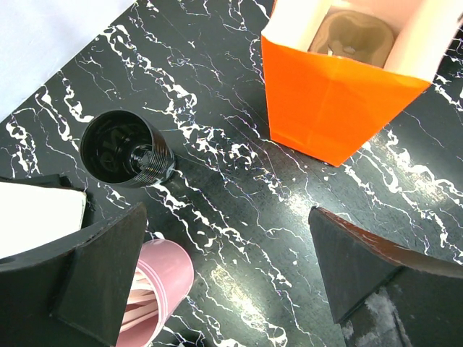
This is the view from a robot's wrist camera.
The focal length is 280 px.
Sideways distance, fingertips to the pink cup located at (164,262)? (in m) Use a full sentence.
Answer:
The side offset from the fingertips to the pink cup located at (164,262) works out to 0.083 meters to the left.
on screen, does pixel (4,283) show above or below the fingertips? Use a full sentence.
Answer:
In the picture, pixel (4,283) is below the fingertips.
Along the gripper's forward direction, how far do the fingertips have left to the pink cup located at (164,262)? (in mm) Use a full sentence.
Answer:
Along the gripper's pointing direction, the pink cup located at (164,262) lies ahead of the fingertips by 63 millimeters.
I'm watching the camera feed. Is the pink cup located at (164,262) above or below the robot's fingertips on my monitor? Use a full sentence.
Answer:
The pink cup located at (164,262) appears below the robot's fingertips in the photo.
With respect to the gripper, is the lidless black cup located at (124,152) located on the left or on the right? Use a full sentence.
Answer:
To grasp the lidless black cup located at (124,152), the jaws have to slide left.
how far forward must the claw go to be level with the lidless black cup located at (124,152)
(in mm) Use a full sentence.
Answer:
Along the tool axis, the lidless black cup located at (124,152) sits beyond the tool tip by 201 millimeters.
